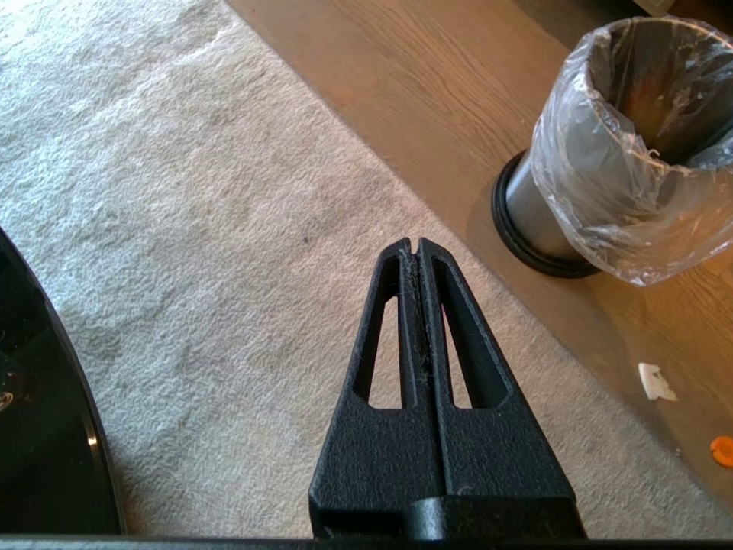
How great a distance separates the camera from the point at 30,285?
30.1 centimetres

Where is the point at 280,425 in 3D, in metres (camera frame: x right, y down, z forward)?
(-0.122, 0.213, 0.701)

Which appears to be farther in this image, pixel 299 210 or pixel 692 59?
pixel 299 210

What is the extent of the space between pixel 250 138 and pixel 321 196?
6.50 inches

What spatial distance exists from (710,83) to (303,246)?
1.868 feet

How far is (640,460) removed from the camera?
2.297 ft

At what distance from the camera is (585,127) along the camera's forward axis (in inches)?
20.37

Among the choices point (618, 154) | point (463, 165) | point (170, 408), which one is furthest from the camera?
point (463, 165)

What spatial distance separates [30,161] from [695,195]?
959 mm

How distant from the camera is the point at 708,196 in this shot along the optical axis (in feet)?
1.656

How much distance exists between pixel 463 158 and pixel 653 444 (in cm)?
53.2

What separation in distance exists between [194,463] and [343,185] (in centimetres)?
47.8

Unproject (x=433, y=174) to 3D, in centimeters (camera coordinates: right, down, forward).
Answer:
(11.2, -16.9, 84.7)

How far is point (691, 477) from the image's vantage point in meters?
0.695

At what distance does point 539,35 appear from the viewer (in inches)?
37.89

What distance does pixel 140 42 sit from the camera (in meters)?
0.915

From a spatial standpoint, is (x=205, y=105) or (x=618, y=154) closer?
(x=618, y=154)

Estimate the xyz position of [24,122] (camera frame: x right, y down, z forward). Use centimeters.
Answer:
(-58.3, -26.0, 85.1)

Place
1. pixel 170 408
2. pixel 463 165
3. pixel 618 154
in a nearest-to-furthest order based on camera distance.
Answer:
pixel 618 154 → pixel 170 408 → pixel 463 165

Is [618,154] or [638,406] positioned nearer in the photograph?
[618,154]

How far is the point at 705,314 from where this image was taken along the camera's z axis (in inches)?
30.62

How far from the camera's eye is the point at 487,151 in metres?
0.870

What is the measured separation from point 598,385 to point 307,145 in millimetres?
602
